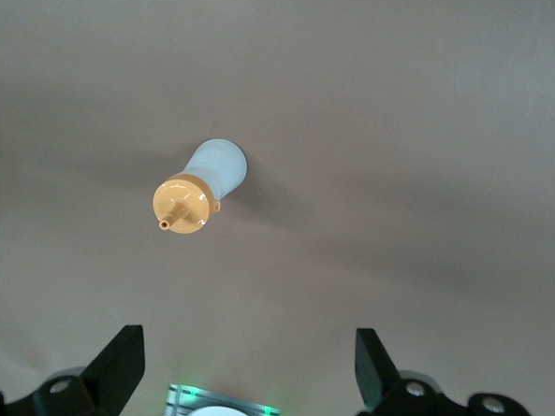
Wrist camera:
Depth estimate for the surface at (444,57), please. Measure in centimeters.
The surface at (444,57) sits about 40.9 cm away.
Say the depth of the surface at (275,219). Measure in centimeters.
The camera is 49.8 cm from the surface at (275,219).
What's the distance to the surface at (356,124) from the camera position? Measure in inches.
Somewhere near 17.5 in.
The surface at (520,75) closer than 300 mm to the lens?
No
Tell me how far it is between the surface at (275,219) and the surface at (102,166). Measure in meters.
The distance is about 0.247 m.
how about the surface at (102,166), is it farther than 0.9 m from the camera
No
